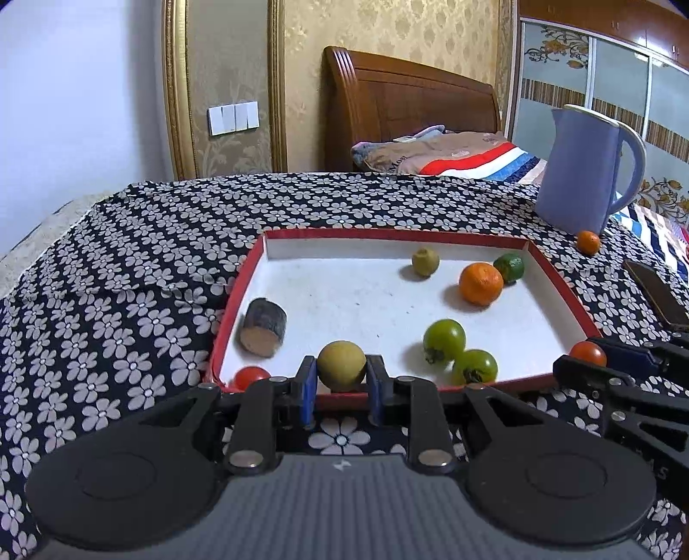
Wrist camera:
(1) Which is closer to the camera if you compare the point at 185,286 and the point at 184,159?
Solution: point at 185,286
(2) Is the point at 189,300 nearer than 70 cm to the camera or not?
Solution: yes
(3) How far does the point at 398,118 lie from the point of view of this shot in cm? Digits only.
Solution: 132.7
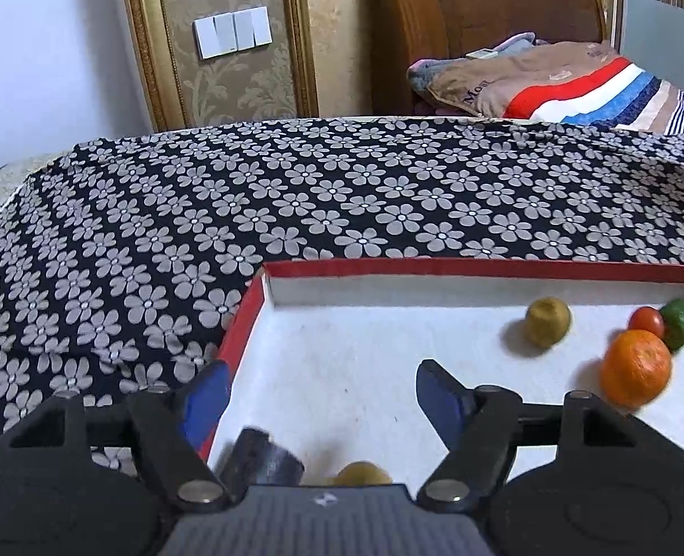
(4) Which is closer to the camera if you compare the point at 117,155 and the point at 182,31?
Solution: point at 117,155
(5) Is the point at 509,335 nearer than 10 cm to the camera or not?
Solution: no
(6) How far does the point at 589,437 lie from the point of view of this shot in cm? Digits only.
Solution: 7.7
